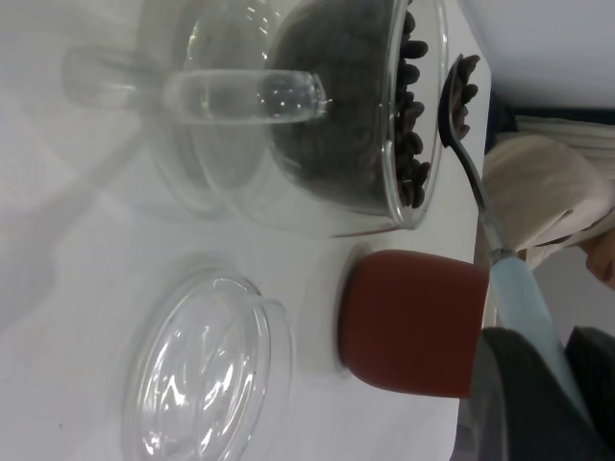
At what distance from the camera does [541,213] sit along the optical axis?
103.6 centimetres

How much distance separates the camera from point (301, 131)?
18.2 cm

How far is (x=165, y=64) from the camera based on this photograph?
19.7 centimetres

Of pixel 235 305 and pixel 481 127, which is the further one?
pixel 481 127

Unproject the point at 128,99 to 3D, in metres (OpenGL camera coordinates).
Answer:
(-0.058, 0.043, -0.183)

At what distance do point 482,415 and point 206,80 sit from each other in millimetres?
105

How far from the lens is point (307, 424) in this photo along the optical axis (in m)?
0.348

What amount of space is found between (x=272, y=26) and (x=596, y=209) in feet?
3.172

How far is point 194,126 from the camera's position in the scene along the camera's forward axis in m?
0.212

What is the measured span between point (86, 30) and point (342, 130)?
3.02 inches

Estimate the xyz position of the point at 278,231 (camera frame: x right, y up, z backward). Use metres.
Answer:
(-0.018, 0.003, -0.286)

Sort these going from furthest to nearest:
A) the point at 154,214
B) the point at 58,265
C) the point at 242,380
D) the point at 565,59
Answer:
the point at 565,59
the point at 242,380
the point at 154,214
the point at 58,265

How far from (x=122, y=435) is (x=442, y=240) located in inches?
20.52

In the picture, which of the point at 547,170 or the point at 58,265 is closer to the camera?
the point at 58,265

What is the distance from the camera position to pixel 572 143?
113.3 cm

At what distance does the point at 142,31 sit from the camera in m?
0.186

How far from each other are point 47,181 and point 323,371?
237 mm

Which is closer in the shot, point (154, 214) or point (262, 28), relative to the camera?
point (154, 214)

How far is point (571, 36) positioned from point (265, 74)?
2.346 feet

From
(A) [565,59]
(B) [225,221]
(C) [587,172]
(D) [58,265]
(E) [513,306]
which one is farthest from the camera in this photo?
(C) [587,172]

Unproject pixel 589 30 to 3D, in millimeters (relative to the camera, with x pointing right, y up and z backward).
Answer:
(334, 252, -722)

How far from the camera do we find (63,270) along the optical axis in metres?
0.167

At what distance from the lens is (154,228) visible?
20.0 centimetres
